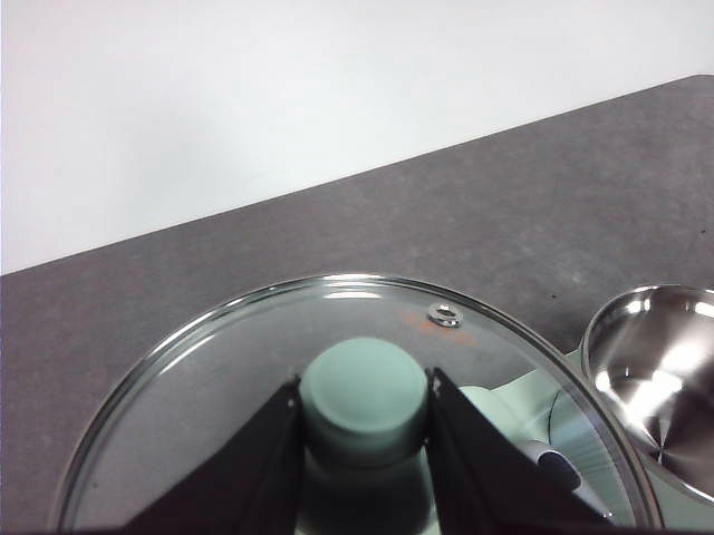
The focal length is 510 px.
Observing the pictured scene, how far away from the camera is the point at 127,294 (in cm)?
54.0

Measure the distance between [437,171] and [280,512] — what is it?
0.64m

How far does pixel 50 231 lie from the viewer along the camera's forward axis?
0.56 meters

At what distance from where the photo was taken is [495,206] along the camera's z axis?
2.078 feet

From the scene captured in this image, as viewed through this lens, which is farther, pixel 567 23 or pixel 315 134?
pixel 567 23

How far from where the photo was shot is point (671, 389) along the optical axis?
0.38m

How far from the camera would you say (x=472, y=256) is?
0.57 metres

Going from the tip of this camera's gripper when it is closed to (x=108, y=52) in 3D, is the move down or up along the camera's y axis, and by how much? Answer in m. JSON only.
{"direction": "up", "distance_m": 0.227}

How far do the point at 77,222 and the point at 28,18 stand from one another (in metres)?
0.21

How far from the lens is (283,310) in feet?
0.58

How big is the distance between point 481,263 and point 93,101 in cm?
42.9

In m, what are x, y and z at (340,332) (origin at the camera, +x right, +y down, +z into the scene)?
(-0.008, 0.022, 0.173)

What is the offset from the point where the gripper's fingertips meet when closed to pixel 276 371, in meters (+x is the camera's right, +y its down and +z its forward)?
(-0.029, 0.007, 0.032)

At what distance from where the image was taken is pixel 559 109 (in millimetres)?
778

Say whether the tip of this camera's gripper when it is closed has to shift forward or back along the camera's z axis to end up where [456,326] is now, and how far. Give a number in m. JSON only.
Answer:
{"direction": "forward", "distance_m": 0.039}

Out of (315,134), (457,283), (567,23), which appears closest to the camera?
(457,283)

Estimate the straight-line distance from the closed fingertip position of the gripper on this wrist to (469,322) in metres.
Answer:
0.05

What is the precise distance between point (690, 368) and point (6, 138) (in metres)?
0.62

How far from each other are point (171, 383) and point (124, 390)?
1.3 cm

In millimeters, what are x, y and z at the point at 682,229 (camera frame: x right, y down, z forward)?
(373, -46, 600)

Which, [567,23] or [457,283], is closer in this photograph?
[457,283]

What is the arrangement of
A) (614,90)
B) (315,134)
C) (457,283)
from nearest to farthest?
1. (457,283)
2. (315,134)
3. (614,90)

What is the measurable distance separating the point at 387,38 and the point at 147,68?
262 millimetres

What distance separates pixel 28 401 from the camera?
453mm

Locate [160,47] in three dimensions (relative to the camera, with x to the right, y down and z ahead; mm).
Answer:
(-196, -212, 488)

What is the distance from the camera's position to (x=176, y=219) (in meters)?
0.62
